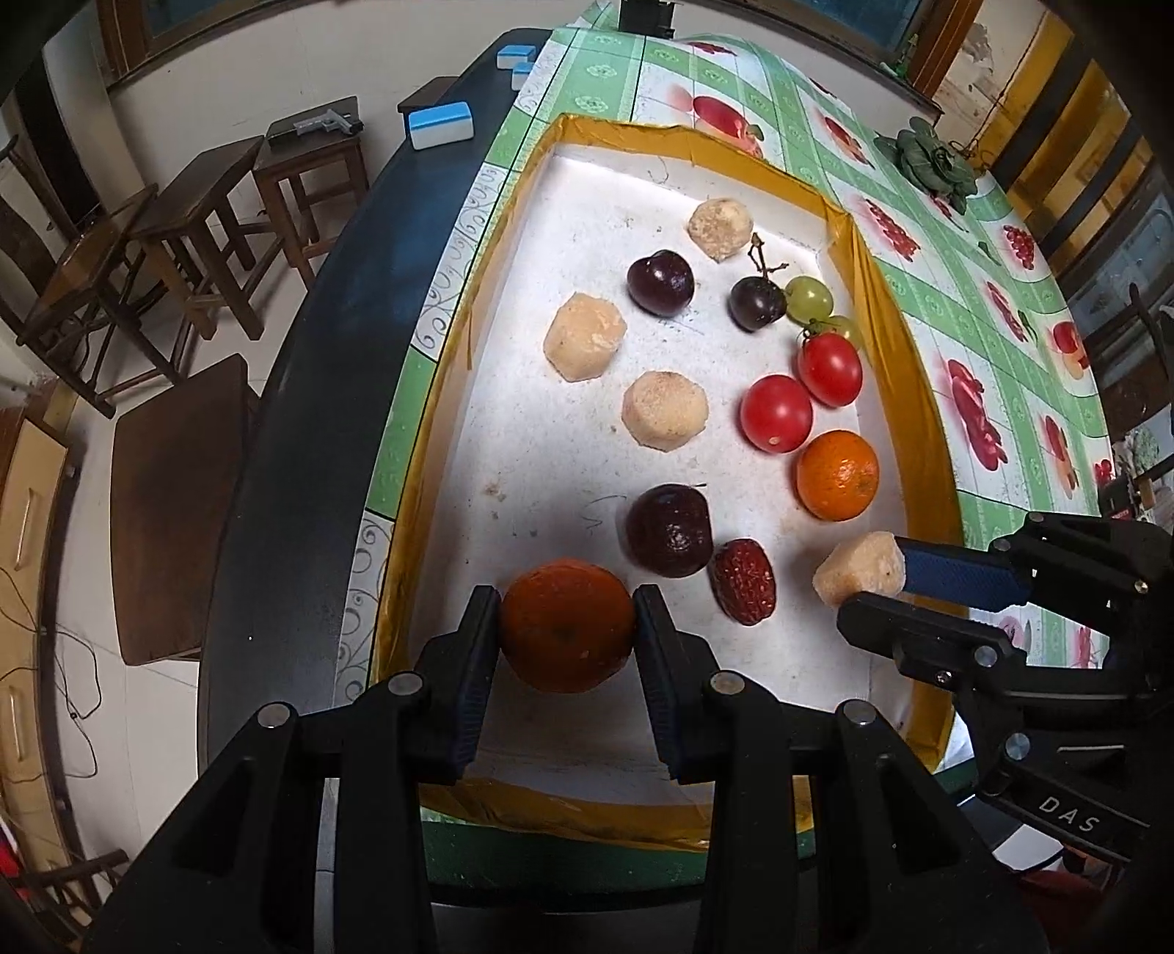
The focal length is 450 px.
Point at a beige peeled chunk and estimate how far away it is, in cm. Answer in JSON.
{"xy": [585, 336], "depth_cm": 15.2}
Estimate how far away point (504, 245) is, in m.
0.155
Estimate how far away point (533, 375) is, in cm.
16.5
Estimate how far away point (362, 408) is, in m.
0.160
